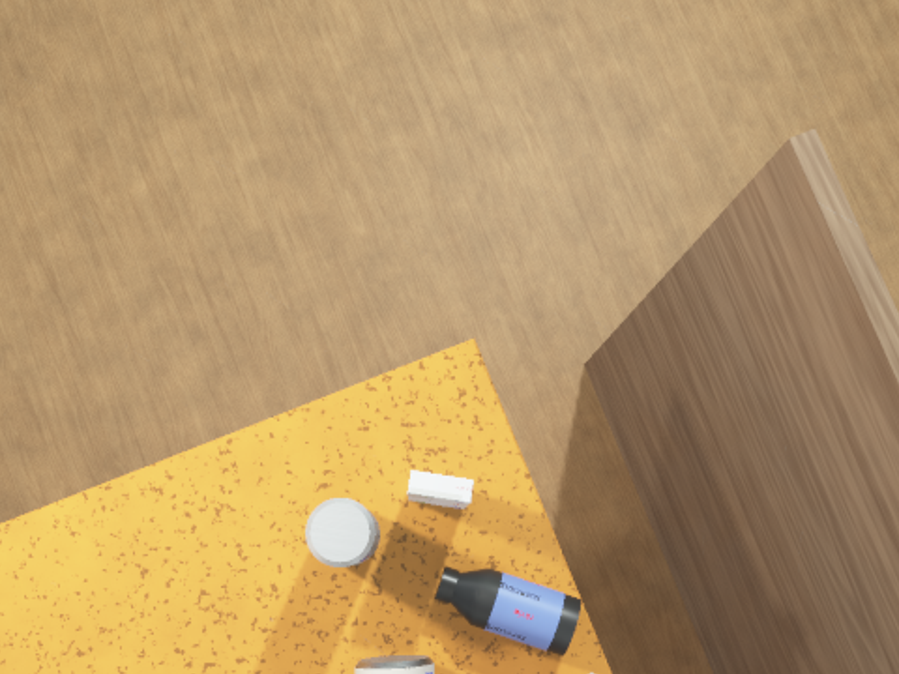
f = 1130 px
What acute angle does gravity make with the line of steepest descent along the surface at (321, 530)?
about 88 degrees
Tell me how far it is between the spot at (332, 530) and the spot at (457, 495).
about 10.0 centimeters
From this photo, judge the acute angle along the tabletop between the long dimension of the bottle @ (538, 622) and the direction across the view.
about 19 degrees
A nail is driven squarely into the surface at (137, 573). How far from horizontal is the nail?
about 90 degrees
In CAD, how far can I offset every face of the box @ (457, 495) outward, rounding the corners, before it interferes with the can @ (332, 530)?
about 3.3 centimeters
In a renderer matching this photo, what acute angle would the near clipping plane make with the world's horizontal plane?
about 11 degrees
